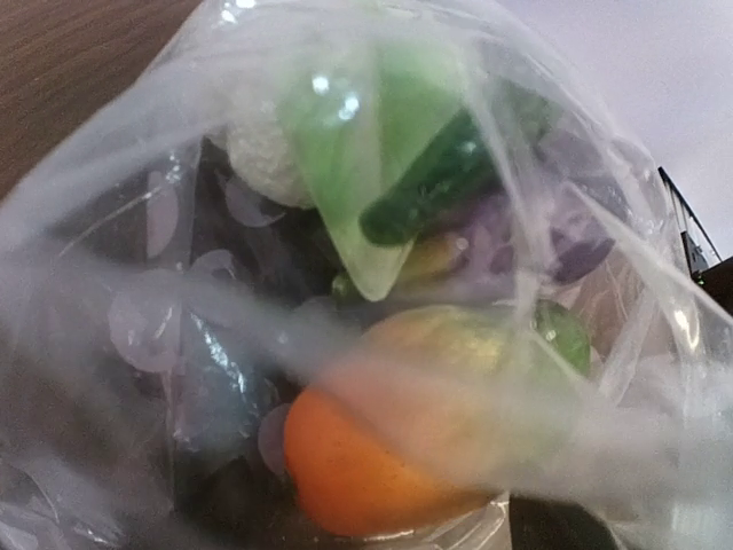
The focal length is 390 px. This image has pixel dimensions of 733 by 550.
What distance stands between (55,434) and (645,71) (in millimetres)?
595

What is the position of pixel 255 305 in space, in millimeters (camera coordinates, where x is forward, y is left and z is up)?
(129, 42, -7)

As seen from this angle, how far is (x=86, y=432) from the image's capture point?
90mm

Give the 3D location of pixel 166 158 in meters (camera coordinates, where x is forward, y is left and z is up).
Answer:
(0.137, 0.086, 0.052)

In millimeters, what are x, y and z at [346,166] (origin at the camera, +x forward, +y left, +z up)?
(129, 10, 41)

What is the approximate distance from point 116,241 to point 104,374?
0.158 feet

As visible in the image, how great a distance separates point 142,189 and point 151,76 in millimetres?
70

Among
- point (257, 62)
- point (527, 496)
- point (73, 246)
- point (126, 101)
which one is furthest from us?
point (257, 62)

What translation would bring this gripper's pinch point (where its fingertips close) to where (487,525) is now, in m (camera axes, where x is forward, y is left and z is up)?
(0.034, -0.043, -0.041)

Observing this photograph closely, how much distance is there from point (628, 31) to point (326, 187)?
457mm

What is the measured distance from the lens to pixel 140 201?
12.6 cm

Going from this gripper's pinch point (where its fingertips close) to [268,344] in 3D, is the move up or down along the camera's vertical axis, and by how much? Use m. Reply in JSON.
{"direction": "up", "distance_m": 0.034}

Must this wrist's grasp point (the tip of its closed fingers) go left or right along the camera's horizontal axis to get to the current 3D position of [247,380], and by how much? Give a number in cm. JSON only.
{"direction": "left", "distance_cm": 4.2}

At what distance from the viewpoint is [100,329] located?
0.104m

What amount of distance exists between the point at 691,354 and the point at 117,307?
1.346 ft

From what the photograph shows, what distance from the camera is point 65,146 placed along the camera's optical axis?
0.116 meters

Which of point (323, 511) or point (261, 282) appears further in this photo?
point (261, 282)

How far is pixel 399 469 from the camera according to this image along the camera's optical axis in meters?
0.090

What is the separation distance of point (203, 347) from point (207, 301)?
16 mm

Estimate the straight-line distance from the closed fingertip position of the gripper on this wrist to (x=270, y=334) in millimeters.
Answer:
62

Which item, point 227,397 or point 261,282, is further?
point 261,282

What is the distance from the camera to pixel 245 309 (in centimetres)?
12.7

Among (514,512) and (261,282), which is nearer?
(514,512)

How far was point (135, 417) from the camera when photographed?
0.324 feet

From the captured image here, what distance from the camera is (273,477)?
0.356ft

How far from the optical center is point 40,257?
103 mm

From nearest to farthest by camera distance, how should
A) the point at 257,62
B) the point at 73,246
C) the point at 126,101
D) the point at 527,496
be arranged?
1. the point at 527,496
2. the point at 73,246
3. the point at 126,101
4. the point at 257,62
